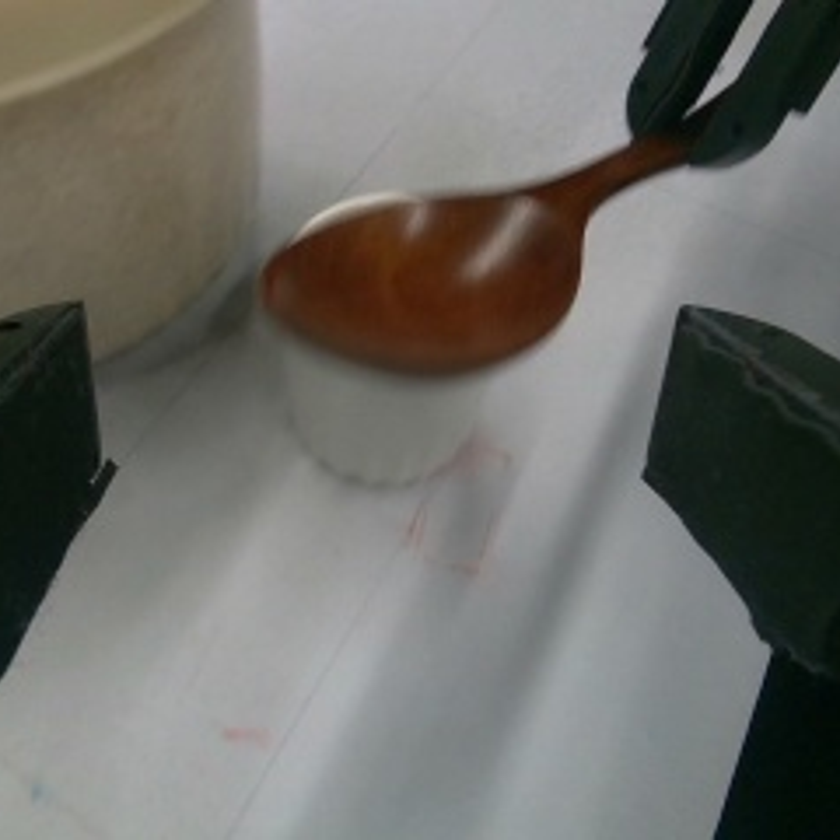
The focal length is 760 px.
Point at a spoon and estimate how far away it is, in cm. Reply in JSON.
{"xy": [425, 288], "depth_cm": 18.8}
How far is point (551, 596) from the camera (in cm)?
22.8
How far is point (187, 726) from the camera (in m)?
0.211
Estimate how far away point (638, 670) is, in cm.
21.7
